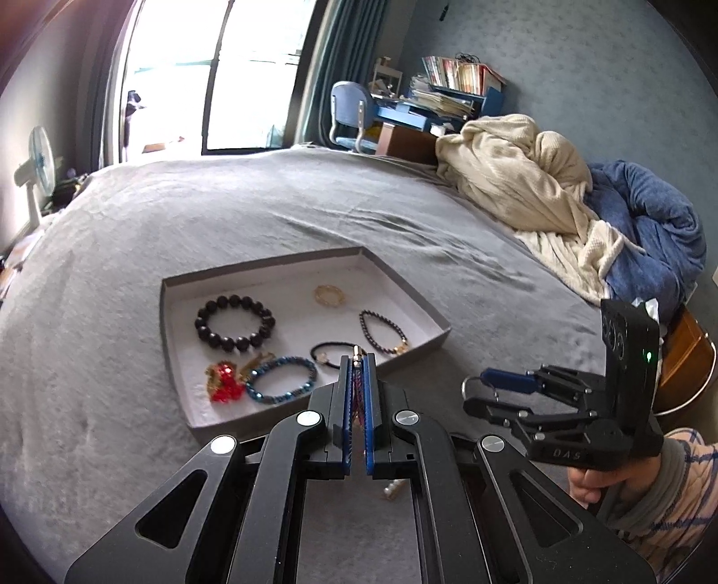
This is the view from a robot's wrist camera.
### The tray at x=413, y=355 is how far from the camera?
Close to 28.3 cm.

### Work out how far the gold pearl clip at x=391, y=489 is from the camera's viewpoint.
Roughly 17.9 cm from the viewpoint.

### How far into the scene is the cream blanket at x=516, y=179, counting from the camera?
83.6 cm from the camera.

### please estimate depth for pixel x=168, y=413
Approximately 18.0 cm.

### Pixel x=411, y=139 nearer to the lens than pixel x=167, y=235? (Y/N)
N

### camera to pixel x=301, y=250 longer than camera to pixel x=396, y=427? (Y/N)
Y

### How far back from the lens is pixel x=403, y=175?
Depth: 105.3 cm.

